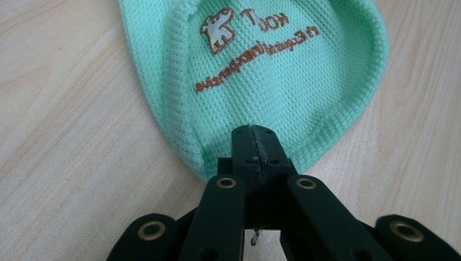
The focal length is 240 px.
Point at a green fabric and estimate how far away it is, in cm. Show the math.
Location: (295, 87)
Edge pixels: (144, 90), (374, 90)
Span in the image = 374 - 144 = 230 px
True span ~ 11.1 cm
Depth = focal length * true span / span in the image = 240 * 11.1 / 230 = 11.6 cm
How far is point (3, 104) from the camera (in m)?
0.103
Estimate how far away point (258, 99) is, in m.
0.102
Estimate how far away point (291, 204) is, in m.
0.066
